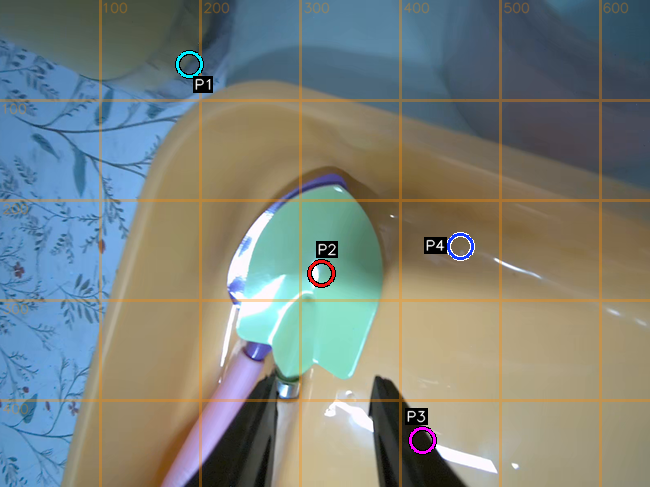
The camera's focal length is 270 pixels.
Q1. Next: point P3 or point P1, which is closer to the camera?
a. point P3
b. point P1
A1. a

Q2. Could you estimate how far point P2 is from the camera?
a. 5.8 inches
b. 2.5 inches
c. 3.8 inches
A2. a

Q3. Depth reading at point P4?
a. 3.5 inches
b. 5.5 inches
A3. b

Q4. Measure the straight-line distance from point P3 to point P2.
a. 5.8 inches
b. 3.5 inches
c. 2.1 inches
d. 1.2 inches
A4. b

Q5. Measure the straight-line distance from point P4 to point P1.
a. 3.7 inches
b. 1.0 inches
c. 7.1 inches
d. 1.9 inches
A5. c

